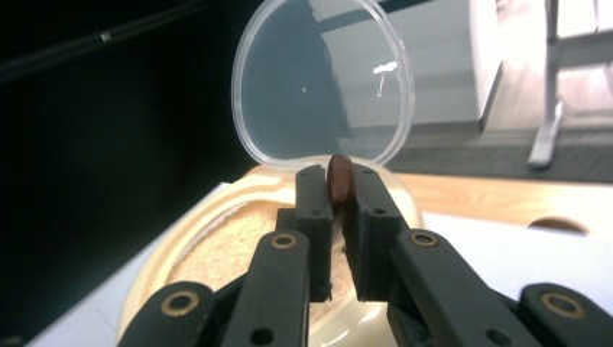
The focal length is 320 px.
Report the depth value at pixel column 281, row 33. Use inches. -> 9.2
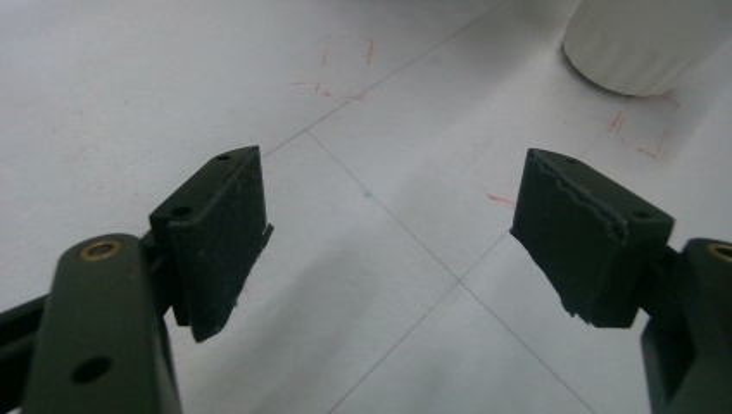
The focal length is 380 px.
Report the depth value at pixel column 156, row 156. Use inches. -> 6.2
